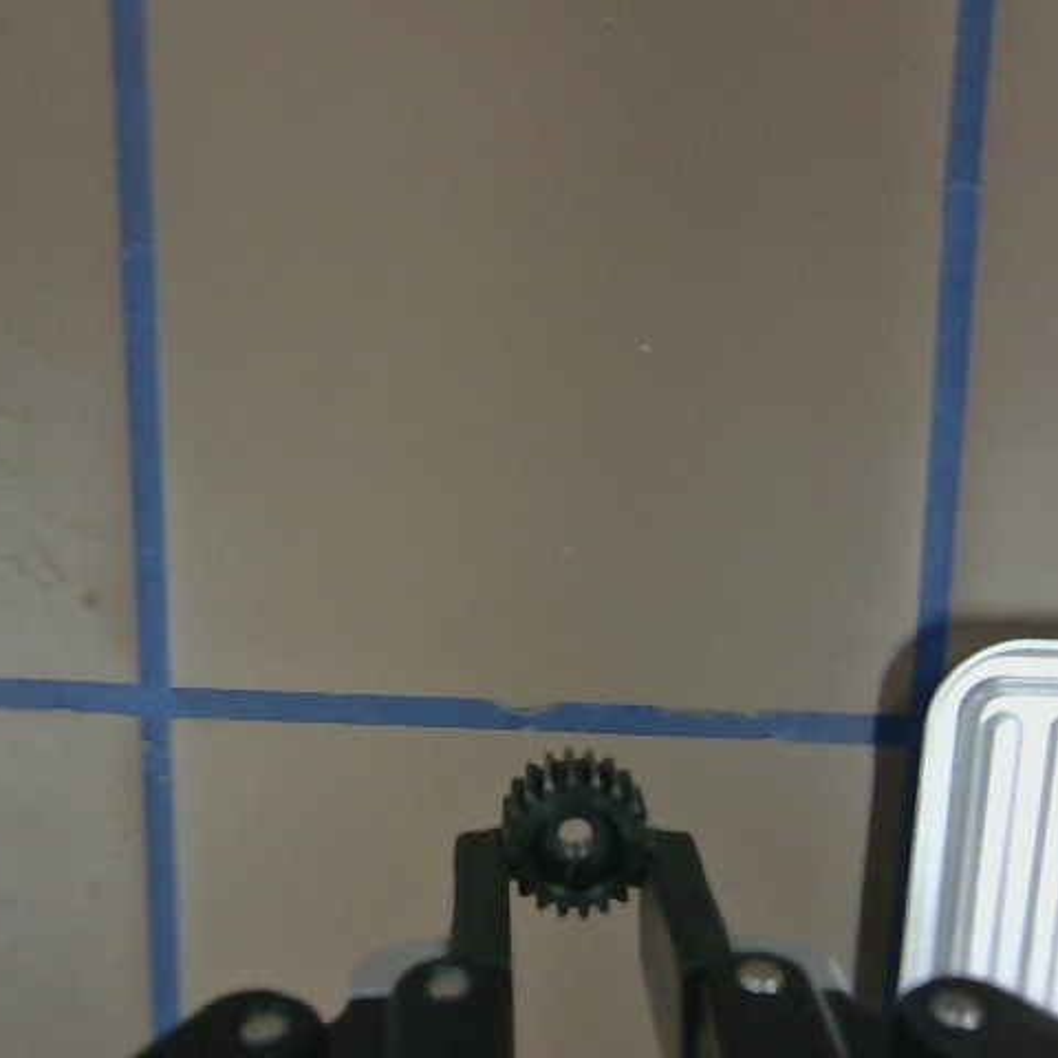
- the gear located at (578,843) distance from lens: 164 mm
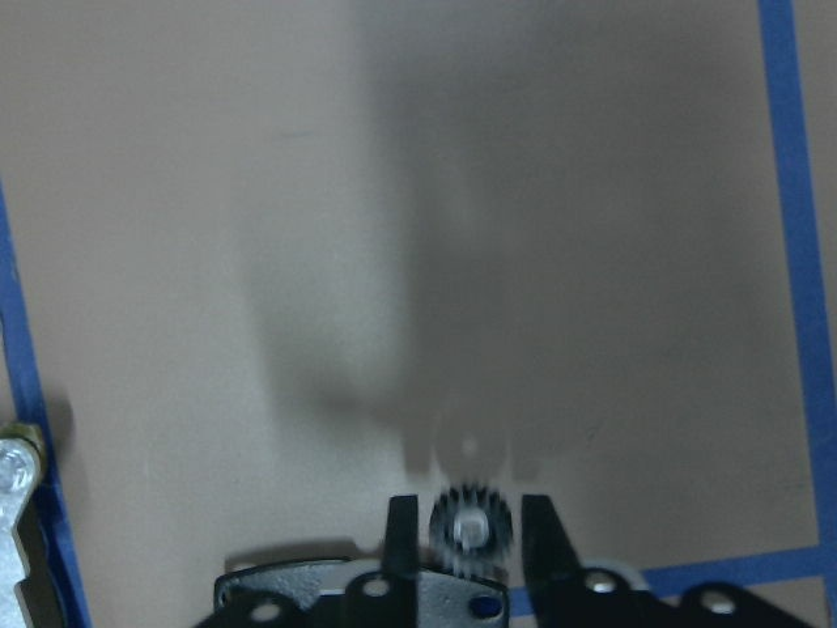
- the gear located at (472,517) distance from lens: 152 mm
